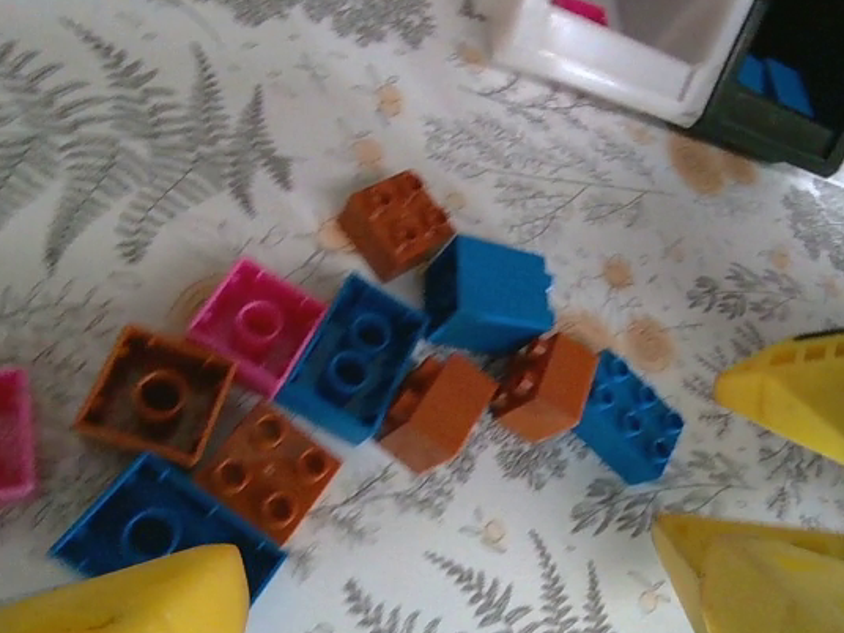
- How far is the blue brick at (347, 377) laterally from where the fingertips are in centimeters? A rough figure will do. Reply in plain English.
- Laterally, the blue brick at (347, 377) lies away from the gripper tips by 4 cm to the left.
- What about the pink brick at (259, 320), within 7 cm of the jaw tips? Return a boolean.
- false
- How far apart sideways are the gripper tips and the orange brick at (441, 400), and in what direction in centimeters? A rough figure will do. Reply in plain English.
- With respect to the gripper tips, the lateral displacement of the orange brick at (441, 400) is 1 cm to the left.
- How far must the jaws travel forward to reach the level of the blue brick at (347, 377) in centimeters? A rough figure will do. Reply in plain English.
- The gripper's remaining advance to be level with the blue brick at (347, 377) is 11 cm.
- What's the along-axis gap between the gripper tips and the orange brick at (441, 400) in centimeters? A rough figure will do. Reply in plain English.
- Ignoring sideways offset, the orange brick at (441, 400) is ahead of the fingertips along the tool axis by 10 cm.
